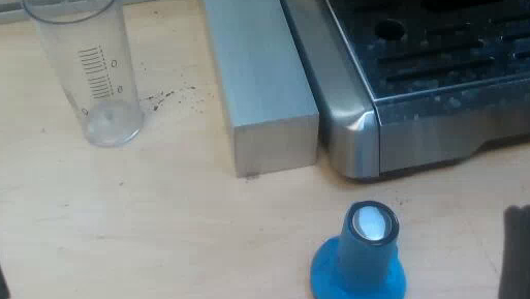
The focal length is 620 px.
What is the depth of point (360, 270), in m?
0.303
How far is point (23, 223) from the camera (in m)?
0.381
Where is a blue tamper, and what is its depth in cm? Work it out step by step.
Position in the image: (357, 268)
Edges: (310, 271), (400, 259)
Apparent size = √((400 - 310)² + (271 - 259)²) = 91 px
Physical size ≈ 4.8 cm
Depth = focal length · physical size / apparent size = 620 · 4.8 / 91 = 32.7 cm
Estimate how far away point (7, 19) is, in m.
0.494
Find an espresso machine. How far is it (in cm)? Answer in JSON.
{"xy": [429, 60], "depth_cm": 37.4}
